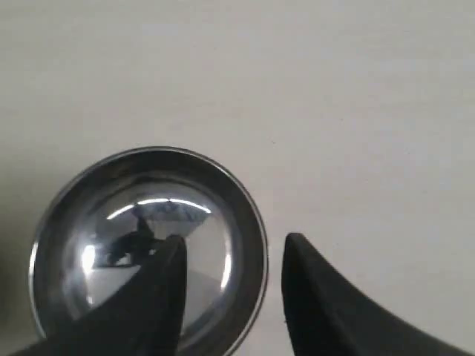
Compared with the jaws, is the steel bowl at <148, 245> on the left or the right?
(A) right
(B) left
B
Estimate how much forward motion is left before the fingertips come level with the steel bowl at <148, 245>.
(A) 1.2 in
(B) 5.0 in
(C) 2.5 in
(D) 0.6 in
B
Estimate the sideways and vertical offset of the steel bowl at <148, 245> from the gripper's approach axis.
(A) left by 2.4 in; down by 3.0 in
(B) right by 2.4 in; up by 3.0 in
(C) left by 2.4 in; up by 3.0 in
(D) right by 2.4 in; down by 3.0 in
A
